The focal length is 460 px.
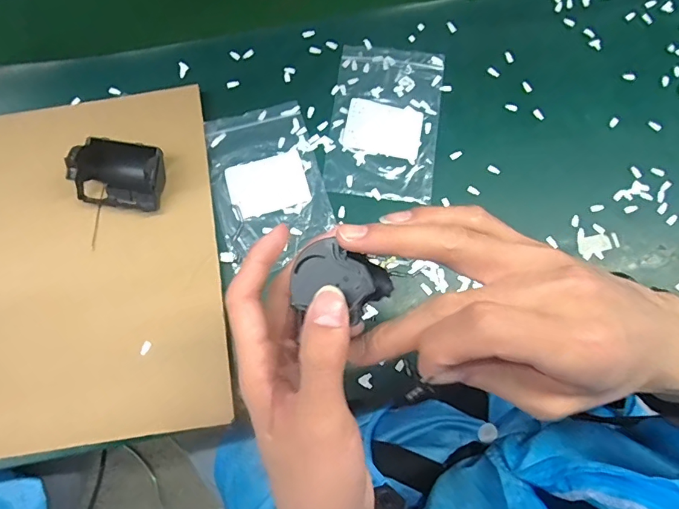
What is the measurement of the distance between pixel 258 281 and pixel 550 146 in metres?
0.331

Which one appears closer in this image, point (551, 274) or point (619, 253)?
point (551, 274)

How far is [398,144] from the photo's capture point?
0.429 m

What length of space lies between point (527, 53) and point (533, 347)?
380 millimetres

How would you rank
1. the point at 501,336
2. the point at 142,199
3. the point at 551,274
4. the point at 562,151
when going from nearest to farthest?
the point at 501,336 < the point at 551,274 < the point at 142,199 < the point at 562,151

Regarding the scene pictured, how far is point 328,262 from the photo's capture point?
216 millimetres

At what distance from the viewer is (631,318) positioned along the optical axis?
0.687ft

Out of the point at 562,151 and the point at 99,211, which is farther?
the point at 562,151

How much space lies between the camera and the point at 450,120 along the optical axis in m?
0.435

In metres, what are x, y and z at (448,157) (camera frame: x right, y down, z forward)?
(0.100, -0.091, 0.430)

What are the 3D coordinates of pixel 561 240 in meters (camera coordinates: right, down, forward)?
(0.196, -0.013, 0.416)

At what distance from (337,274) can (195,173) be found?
238 mm

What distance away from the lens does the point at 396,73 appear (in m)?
0.444

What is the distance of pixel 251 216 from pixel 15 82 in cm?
26.6

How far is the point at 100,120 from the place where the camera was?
1.364 feet

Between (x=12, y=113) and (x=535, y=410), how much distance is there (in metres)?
0.497

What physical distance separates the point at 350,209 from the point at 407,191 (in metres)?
0.055

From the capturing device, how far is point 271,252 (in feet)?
0.800

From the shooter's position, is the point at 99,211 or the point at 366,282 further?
the point at 99,211

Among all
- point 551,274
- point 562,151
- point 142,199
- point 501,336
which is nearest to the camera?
point 501,336

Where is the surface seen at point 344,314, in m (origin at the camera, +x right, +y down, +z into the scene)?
(0.002, 0.026, 0.202)

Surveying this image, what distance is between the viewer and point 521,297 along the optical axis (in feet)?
0.639

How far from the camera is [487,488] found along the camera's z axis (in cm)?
34.2
